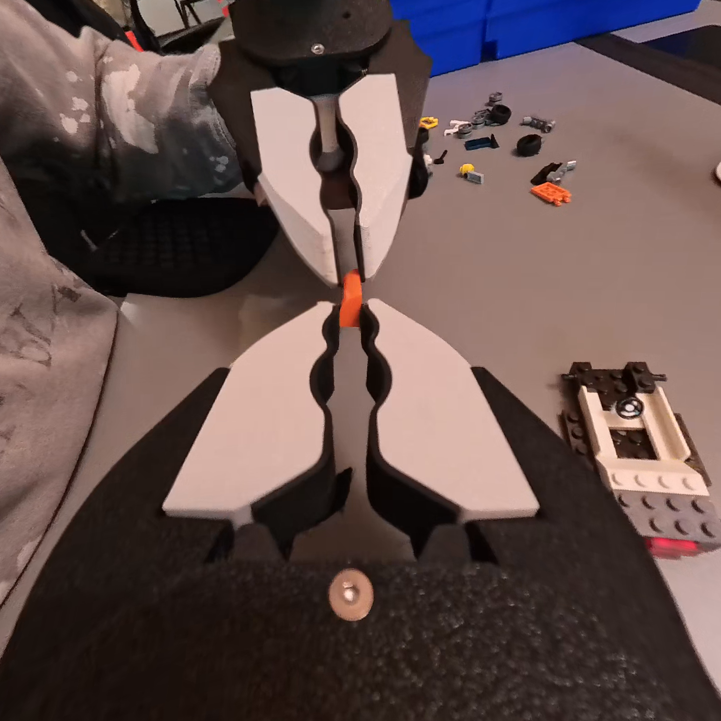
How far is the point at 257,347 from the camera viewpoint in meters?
0.102

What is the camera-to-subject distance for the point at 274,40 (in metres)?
0.154

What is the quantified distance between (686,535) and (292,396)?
15.3cm

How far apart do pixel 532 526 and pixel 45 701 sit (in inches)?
2.62

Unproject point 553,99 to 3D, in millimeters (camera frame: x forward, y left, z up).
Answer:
(399, -214, 290)

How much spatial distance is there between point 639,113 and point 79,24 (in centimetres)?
121.1

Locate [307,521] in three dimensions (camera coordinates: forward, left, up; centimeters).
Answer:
(7.8, 1.1, -3.2)

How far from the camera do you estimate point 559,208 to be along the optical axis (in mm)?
288

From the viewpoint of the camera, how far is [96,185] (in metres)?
0.336

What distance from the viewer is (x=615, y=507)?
6.7cm

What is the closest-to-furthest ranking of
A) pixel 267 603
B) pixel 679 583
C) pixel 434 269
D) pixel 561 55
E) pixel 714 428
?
pixel 267 603, pixel 679 583, pixel 714 428, pixel 434 269, pixel 561 55

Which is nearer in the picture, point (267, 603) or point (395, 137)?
point (267, 603)

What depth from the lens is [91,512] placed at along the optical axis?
0.064 m

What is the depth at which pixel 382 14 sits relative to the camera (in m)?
0.156

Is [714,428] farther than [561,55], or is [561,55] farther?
[561,55]

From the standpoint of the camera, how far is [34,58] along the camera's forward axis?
0.828 ft

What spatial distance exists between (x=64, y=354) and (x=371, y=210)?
0.707ft

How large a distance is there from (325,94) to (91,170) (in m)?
0.273

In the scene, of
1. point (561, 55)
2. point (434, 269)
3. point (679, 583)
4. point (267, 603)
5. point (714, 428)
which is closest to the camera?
point (267, 603)

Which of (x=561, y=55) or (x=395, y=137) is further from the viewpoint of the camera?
(x=561, y=55)

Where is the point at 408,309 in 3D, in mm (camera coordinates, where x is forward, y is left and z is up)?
(253, -32, 36)

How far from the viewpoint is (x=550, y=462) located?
0.244 feet

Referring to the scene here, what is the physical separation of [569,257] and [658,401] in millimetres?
118
